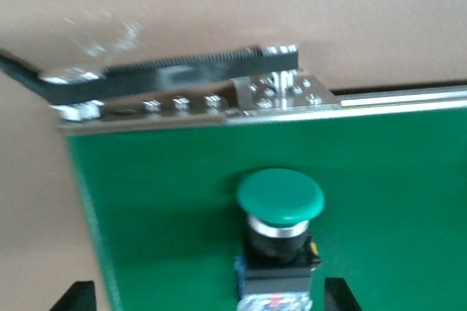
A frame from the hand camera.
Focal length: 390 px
### Is the gripper currently to the right of the green-capped button, so that it must move left?
(A) No
(B) Yes
(A) No

### The green-capped button: how far above or below the gripper axis, as the wrist camera sees it?
(A) 3 cm up
(B) 3 cm down
(A) 3 cm up

